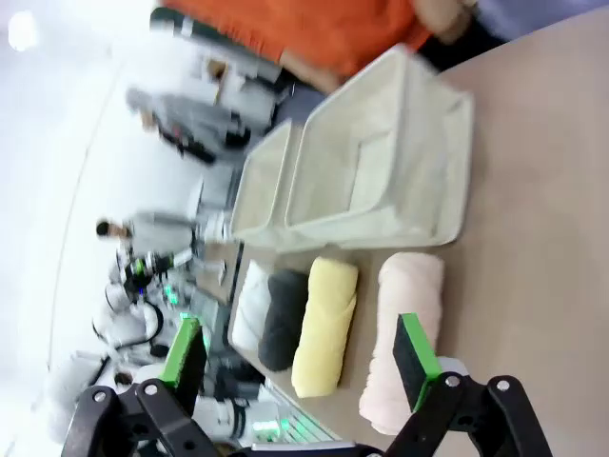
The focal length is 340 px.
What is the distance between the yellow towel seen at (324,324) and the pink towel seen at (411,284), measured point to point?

Around 193 mm.

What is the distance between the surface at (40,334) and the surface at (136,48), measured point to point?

Around 4308 mm.

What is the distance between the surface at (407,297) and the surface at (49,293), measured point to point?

Around 4779 mm.

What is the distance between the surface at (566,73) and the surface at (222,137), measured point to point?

Around 2563 mm.

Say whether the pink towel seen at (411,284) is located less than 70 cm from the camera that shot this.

Yes

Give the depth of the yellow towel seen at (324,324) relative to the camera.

It's about 519 mm away.

